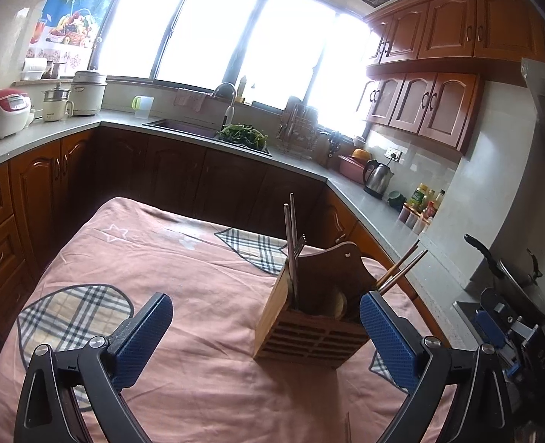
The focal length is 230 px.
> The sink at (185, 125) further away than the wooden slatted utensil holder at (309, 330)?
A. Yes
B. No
A
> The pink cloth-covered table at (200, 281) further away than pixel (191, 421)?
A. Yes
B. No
A
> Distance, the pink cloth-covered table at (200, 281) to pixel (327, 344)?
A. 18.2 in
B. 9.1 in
B
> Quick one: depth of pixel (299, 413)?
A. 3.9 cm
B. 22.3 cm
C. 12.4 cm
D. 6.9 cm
B
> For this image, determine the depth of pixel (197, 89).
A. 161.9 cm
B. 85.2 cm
A
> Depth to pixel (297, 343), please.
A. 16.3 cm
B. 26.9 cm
B
